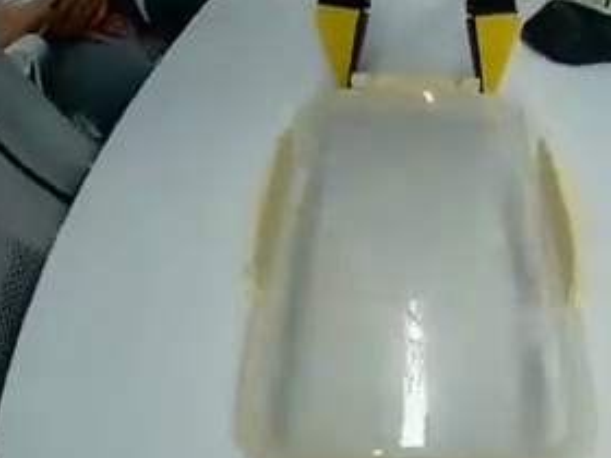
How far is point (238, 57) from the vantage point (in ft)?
1.103

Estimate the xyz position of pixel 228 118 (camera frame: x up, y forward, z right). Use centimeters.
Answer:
(7.1, 29.1, -5.2)

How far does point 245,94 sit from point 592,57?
0.835 ft

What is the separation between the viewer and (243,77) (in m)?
0.317

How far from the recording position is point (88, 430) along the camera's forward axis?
0.605 ft

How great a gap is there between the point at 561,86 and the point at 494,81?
117mm

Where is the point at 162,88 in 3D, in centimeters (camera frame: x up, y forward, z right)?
(10.7, 32.9, -11.2)

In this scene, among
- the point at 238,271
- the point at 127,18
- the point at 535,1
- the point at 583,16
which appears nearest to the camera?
the point at 238,271

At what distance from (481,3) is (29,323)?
282mm

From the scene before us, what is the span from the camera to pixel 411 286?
167 mm

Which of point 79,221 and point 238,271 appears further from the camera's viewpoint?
point 79,221

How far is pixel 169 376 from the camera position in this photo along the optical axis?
0.195m

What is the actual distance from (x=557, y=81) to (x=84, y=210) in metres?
0.323

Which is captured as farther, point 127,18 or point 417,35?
point 127,18

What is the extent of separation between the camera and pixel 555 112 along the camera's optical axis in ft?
0.836

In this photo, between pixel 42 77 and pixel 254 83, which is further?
pixel 42 77

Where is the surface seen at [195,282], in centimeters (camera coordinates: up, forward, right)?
(-2.5, 22.1, -5.5)

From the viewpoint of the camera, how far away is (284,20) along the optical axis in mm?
363

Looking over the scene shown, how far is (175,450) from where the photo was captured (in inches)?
6.85

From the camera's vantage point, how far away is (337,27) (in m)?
0.201

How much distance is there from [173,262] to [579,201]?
21.5 cm

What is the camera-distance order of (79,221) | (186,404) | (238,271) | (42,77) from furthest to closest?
(42,77), (79,221), (238,271), (186,404)

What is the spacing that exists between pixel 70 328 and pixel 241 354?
101 mm
